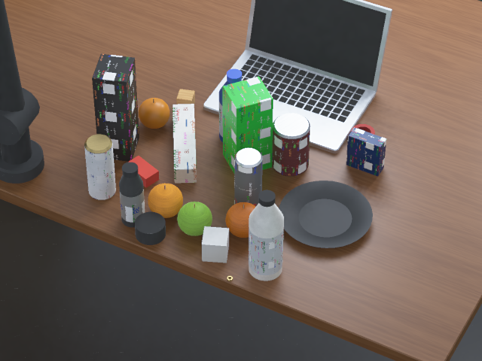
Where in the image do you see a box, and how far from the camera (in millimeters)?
(366, 151), 3032 millimeters

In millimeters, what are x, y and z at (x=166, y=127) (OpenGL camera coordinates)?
(-153, 109, -3163)

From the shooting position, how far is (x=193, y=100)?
320.1cm

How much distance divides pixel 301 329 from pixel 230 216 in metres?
1.116

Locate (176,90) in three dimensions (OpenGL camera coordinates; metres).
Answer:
(-0.135, 0.189, -3.245)

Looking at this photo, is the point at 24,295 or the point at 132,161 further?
the point at 24,295

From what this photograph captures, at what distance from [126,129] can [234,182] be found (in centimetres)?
24.9

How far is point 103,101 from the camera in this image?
2.986m

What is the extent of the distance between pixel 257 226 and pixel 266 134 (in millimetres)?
293

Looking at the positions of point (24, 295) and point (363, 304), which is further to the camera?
point (24, 295)

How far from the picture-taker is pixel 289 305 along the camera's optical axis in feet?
9.259

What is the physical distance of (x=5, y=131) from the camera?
116.31 inches

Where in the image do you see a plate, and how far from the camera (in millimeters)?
(326, 213), 2983 millimeters

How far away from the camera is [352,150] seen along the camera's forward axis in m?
3.049

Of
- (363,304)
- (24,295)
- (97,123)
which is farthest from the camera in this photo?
(24,295)

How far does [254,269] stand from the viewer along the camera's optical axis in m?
2.856

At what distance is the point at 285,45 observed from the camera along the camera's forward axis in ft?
10.739

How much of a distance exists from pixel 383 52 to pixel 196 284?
1.122 m

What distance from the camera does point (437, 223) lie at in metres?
2.971
